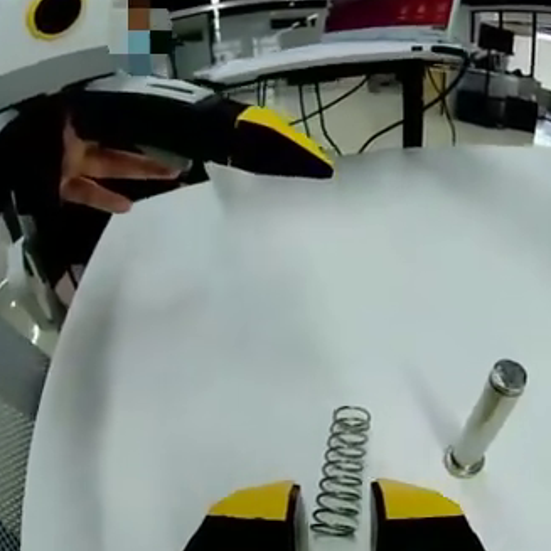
Q: How broad is the spring located at (336, 516)? Report lengths in centimeters.
A: 1.6 cm
Q: From the camera, how far is the spring located at (336, 516)? Report lengths in centimeters.
A: 11.8 cm
